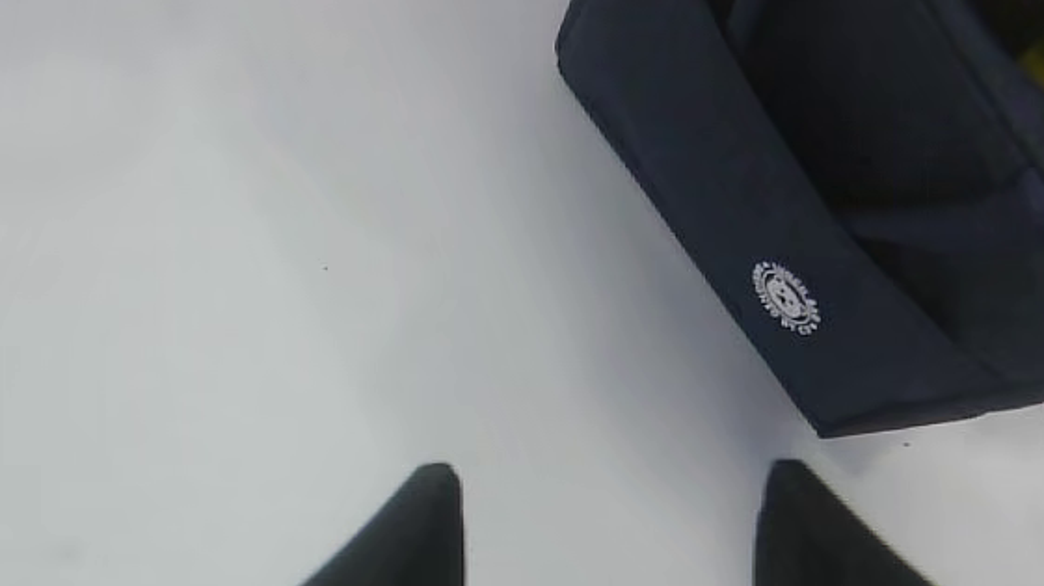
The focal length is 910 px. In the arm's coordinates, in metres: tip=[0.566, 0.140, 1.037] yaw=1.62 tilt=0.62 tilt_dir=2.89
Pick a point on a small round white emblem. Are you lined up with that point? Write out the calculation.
Small round white emblem: pixel (786, 294)
Going straight down, the gripper lands at: (466, 501)
Offset right in the picture: about 0.109 m
Offset up in the picture: about 0.077 m
Picture right, in the arm's axes = (cos(yaw), sin(yaw)) = (cos(1.62), sin(1.62)) = (-0.049, 0.999)
Picture up, in the arm's axes = (-sin(yaw), cos(yaw)) = (-0.999, -0.049)
Move = offset right * picture right + offset up * picture up = 0.109 * (-0.049, 0.999) + 0.077 * (-0.999, -0.049) = (-0.082, 0.105) m
New position = tip + move = (0.566, 0.140) + (-0.082, 0.105) = (0.484, 0.245) m
Distance to move = sqrt((-0.082)^2 + 0.105^2) = 0.133 m
Lined up (within 0.02 m)? 0.133 >= 0.02, so no
